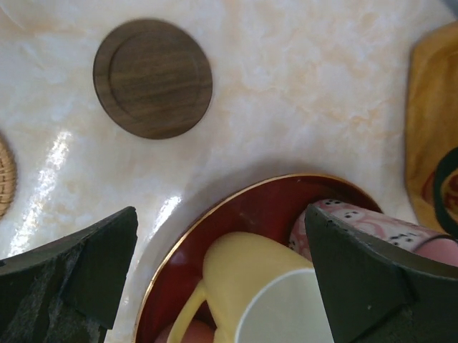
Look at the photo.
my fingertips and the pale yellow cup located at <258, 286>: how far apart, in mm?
51 millimetres
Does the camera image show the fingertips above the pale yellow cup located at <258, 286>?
yes
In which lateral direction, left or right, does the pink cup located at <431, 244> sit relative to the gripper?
right
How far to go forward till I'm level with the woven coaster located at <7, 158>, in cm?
4.9 centimetres
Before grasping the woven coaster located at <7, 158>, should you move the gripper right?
no
